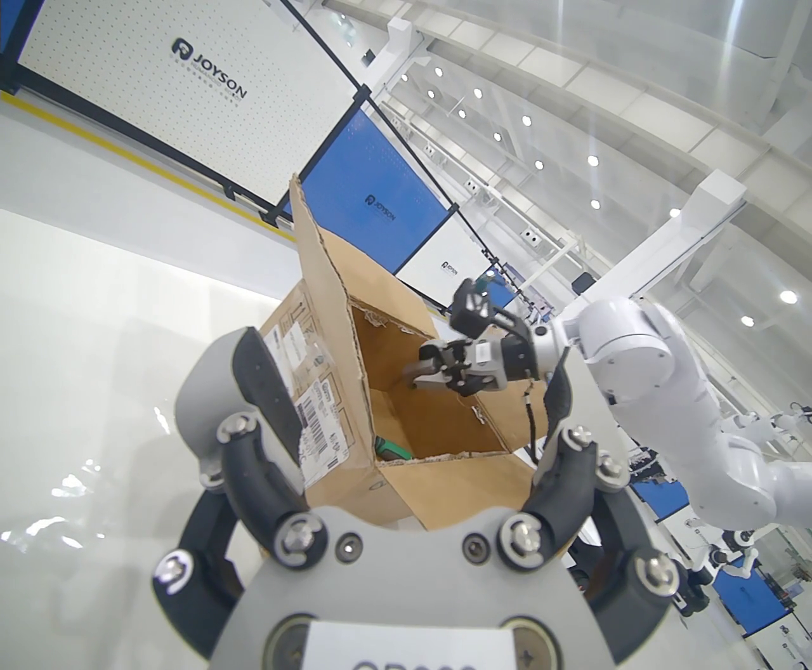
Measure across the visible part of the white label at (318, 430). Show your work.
Physical span ~ 7.8 cm
Edges: (308, 388), (328, 472)
Span in the image = sqrt((328 - 308)**2 + (472 - 388)**2) = 86 px
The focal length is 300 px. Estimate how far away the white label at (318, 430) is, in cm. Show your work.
Depth = focal length * physical span / span in the image = 300 * 7.8 / 86 = 27.2 cm
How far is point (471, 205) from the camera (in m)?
7.31
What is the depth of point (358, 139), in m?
2.17
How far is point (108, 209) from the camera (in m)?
1.21
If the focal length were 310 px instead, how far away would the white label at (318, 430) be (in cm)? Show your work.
Depth = focal length * physical span / span in the image = 310 * 7.8 / 86 = 28.1 cm
